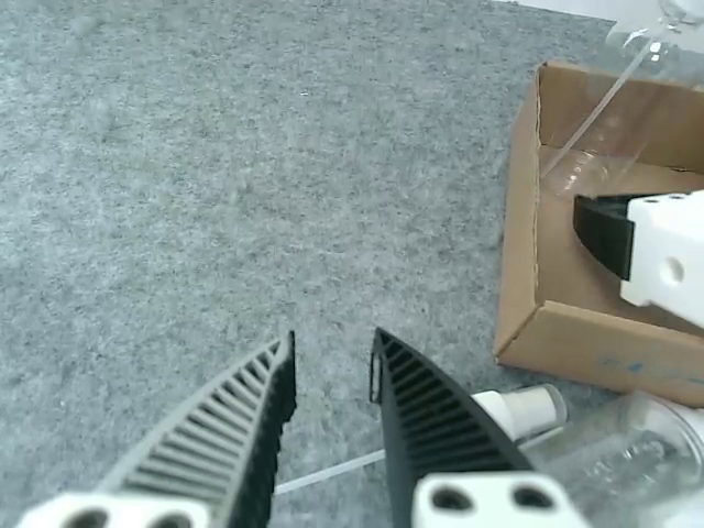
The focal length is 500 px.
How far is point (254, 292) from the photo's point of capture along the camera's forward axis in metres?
0.239

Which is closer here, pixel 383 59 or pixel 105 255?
pixel 105 255

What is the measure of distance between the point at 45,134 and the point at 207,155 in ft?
0.307

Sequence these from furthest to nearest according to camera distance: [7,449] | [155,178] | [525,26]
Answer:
[525,26] → [155,178] → [7,449]

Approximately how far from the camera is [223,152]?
0.930 ft

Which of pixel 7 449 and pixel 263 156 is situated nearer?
pixel 7 449

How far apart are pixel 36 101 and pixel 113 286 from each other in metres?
0.148

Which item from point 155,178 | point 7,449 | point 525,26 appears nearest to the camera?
point 7,449

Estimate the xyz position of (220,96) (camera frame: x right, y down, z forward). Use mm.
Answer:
(-82, -107, 308)

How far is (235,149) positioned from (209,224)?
0.055m

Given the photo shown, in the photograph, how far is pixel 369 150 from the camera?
11.46 inches

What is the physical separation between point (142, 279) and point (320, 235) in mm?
89

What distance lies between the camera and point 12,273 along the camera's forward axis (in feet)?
0.779

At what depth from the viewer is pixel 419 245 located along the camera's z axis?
25.7cm

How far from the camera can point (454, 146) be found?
29.5 cm

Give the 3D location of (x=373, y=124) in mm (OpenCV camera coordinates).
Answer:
(12, -88, 302)

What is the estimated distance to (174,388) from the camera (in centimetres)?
21.6

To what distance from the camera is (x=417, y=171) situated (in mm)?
284

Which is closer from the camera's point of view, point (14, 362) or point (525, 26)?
point (14, 362)

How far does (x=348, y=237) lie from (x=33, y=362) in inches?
6.08

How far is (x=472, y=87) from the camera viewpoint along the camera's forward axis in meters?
0.325

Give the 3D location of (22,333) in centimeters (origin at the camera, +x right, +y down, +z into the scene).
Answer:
(-14.8, 2.9, 22.3)

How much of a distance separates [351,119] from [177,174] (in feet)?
0.354
